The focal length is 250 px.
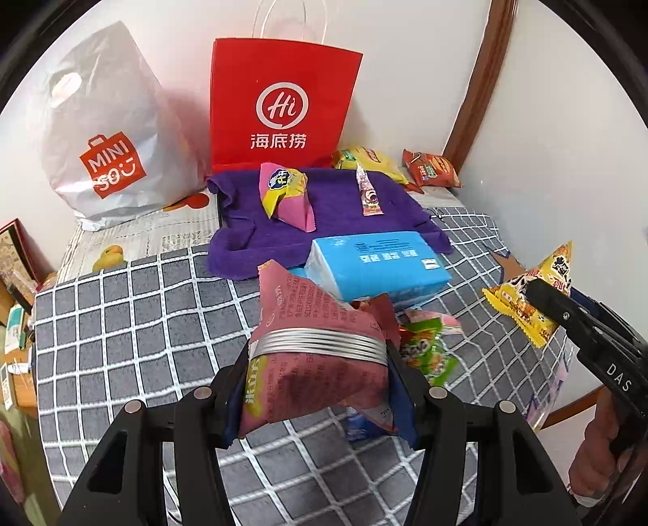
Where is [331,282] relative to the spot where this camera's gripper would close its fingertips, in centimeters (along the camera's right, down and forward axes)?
(1.2, -3.3, 11.0)

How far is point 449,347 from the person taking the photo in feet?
0.898

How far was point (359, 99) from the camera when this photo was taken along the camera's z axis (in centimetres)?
43.4

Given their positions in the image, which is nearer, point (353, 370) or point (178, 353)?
point (353, 370)

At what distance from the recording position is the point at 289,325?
88mm

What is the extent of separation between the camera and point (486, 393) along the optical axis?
9.38 inches

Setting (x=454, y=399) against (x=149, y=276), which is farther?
(x=149, y=276)

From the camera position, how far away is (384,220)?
40.9cm

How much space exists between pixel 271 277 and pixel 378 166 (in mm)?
478

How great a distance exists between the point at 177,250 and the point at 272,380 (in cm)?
27.0

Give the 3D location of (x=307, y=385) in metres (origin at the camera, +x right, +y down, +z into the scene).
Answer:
(-0.004, 0.035, 0.078)

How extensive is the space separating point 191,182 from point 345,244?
0.939ft

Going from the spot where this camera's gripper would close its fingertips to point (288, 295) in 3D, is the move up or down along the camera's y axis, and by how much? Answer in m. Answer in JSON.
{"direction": "up", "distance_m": 0.029}

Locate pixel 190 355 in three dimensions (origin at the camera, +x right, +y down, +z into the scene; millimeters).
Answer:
(-125, 73, 211)

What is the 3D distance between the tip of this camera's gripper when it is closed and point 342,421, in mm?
116

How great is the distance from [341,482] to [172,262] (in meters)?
0.297

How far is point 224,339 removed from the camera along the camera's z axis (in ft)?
0.758

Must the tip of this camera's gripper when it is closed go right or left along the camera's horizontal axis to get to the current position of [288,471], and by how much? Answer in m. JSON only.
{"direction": "left", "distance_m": 0.025}

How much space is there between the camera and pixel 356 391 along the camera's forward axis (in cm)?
8.4

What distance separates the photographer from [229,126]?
0.310 m

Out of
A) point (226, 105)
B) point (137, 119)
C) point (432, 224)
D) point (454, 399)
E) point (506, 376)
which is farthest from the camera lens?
point (432, 224)

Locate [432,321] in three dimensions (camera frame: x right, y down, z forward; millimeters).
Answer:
(110, 39, 221)

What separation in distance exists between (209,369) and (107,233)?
0.294m

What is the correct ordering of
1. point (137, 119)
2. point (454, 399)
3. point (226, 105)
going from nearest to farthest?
point (454, 399)
point (137, 119)
point (226, 105)

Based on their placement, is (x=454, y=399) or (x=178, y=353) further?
(x=178, y=353)

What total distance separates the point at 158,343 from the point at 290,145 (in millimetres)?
356

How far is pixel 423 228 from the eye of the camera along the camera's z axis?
38.7cm
